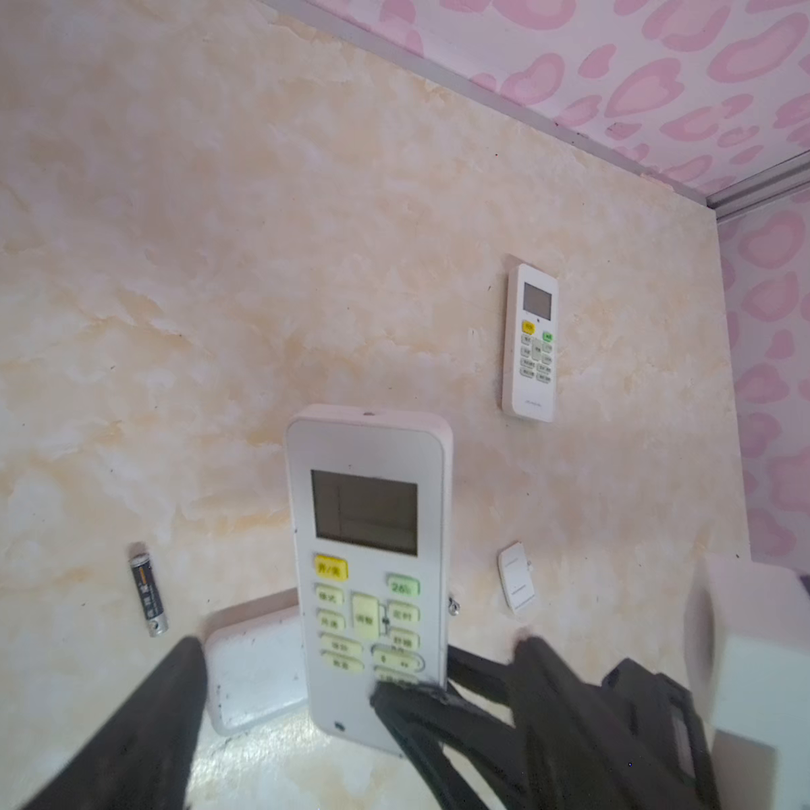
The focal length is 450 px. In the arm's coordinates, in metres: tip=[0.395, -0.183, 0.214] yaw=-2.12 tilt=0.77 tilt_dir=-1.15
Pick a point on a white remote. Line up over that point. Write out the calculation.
White remote: pixel (370, 492)
Spot straight below the gripper: (187, 545)
Offset right in the image ~ 0.026 m
Offset up in the image ~ 0.032 m
Image right, in the arm's axes = (cos(yaw), sin(yaw)) = (cos(-2.12), sin(-2.12)) = (-0.522, -0.853)
Image up, in the arm's axes = (-sin(yaw), cos(yaw)) = (0.853, -0.522)
Move = offset right * image right + offset up * image up = 0.026 * (-0.522, -0.853) + 0.032 * (0.853, -0.522) = (0.014, -0.039) m
New position = tip + move = (0.395, -0.183) + (0.014, -0.039) = (0.409, -0.222) m
Distance to move = sqrt(0.014**2 + (-0.039)**2) = 0.041 m
Lined up already (within 0.02 m)? 0.041 >= 0.02, so no
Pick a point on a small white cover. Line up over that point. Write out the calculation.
Small white cover: pixel (517, 575)
Spot straight below the gripper: (187, 545)
Offset right in the image ~ 0.270 m
Offset up in the image ~ -0.042 m
Image right, in the arm's axes = (cos(yaw), sin(yaw)) = (cos(-2.12), sin(-2.12)) = (-0.522, -0.853)
Image up, in the arm's axes = (-sin(yaw), cos(yaw)) = (0.853, -0.522)
Move = offset right * image right + offset up * image up = 0.270 * (-0.522, -0.853) + (-0.042) * (0.853, -0.522) = (-0.177, -0.208) m
New position = tip + move = (0.395, -0.183) + (-0.177, -0.208) = (0.218, -0.391) m
Distance to move = sqrt((-0.177)**2 + (-0.208)**2) = 0.273 m
Lined up already (within 0.02 m)? 0.273 >= 0.02, so no
